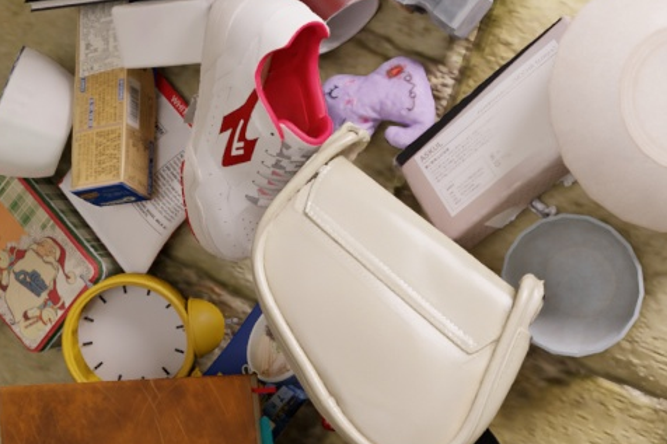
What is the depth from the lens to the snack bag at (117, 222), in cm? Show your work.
Opposite edges: (188, 104), (82, 217)
Physical size across the line of sight ~ 13.7 cm
Apparent size = sqrt((188 - 82)**2 + (217 - 104)**2) = 155 px
Focal length ~ 1290 px
Depth = focal length * physical size / apparent size = 1290 * 13.7 / 155 = 114.0 cm
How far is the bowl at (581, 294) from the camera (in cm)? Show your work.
Opposite edges: (500, 274), (643, 274)
Physical size across the line of sight ~ 10.8 cm
Apparent size = 643 - 500 = 143 px
Depth = focal length * physical size / apparent size = 1290 * 10.8 / 143 = 97.4 cm
